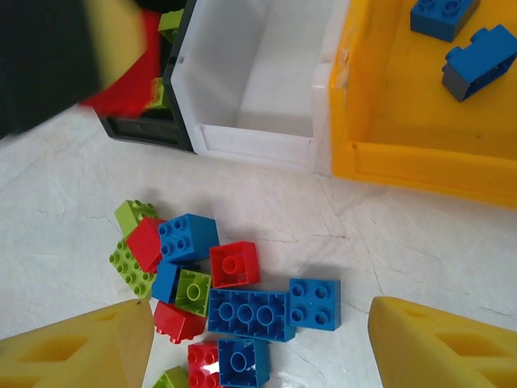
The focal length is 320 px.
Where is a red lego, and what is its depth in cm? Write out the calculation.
Pixel: (234, 260)
Edge pixels: (212, 267), (257, 261)
Span in the image = √((257 − 212)² + (267 − 261)²) = 45 px
Physical span ≈ 3.6 cm
Depth = focal length × physical span ÷ span in the image = 320 × 3.6 ÷ 45 = 25.6 cm
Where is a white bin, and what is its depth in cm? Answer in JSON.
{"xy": [252, 73], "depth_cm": 29.5}
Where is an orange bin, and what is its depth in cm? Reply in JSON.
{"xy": [401, 129], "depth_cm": 22.3}
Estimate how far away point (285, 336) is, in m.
0.21
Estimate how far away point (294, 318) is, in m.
0.21
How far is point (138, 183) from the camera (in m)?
0.34
